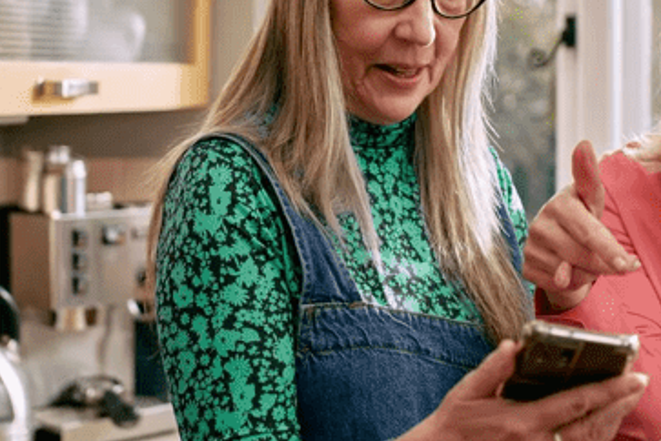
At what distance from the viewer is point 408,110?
1238mm

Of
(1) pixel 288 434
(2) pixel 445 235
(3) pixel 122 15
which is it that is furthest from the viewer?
(3) pixel 122 15

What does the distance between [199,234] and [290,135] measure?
0.13m

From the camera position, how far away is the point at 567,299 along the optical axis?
122 centimetres

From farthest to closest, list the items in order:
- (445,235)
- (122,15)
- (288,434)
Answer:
(122,15)
(445,235)
(288,434)

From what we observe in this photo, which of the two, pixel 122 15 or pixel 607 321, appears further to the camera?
pixel 122 15

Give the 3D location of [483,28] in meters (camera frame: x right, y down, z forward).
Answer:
(0.13, -0.17, 1.30)

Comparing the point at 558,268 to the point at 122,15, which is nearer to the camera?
the point at 558,268

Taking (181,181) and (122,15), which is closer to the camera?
(181,181)

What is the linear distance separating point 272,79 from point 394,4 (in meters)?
0.12

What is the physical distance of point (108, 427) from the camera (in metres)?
2.59

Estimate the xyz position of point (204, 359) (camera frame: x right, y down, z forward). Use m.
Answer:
(-0.09, 0.10, 1.09)

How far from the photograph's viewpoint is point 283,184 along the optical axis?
1.16 metres

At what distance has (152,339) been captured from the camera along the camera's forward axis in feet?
9.06

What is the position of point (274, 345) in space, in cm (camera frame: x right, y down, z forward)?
(-4, 9, 110)

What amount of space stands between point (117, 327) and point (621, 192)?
1.43 m

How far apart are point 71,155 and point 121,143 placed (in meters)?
0.22

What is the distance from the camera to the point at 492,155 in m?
1.41

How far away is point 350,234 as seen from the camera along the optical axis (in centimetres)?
121

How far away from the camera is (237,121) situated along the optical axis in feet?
4.00

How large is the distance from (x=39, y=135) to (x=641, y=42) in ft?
3.95

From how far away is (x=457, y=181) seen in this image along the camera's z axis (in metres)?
1.30

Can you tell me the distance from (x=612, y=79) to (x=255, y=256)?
6.17ft
